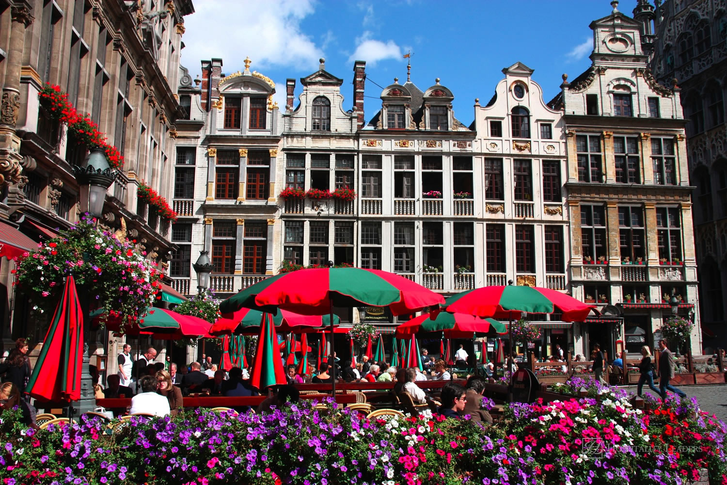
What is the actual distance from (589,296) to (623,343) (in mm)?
2791

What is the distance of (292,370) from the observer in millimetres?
14648

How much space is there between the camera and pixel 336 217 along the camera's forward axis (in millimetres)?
29500

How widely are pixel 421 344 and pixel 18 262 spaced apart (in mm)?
23322

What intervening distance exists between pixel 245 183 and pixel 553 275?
16.2 metres

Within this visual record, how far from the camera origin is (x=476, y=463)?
5418 mm

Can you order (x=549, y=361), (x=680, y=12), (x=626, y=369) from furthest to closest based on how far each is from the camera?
1. (x=680, y=12)
2. (x=549, y=361)
3. (x=626, y=369)

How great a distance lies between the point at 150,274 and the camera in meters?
9.77

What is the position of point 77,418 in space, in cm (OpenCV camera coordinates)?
(-351, 216, 730)

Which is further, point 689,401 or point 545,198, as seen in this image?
point 545,198

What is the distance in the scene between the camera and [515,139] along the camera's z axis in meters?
31.2

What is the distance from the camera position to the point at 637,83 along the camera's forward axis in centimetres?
3275

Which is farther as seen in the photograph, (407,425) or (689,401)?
(689,401)

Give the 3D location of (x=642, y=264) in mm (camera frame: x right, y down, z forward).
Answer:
(14451, 1143, 30844)

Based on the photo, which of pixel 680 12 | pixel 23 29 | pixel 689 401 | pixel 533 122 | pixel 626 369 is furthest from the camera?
pixel 680 12

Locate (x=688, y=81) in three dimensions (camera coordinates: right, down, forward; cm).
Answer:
(1977, -977, 3622)

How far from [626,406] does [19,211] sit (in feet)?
37.4

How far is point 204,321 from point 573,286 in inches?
843

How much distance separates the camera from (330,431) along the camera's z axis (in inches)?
206

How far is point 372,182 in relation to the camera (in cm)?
3019

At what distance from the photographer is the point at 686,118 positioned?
36.5 m

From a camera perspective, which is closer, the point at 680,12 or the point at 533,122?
the point at 533,122

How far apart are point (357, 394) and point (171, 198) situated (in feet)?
65.6
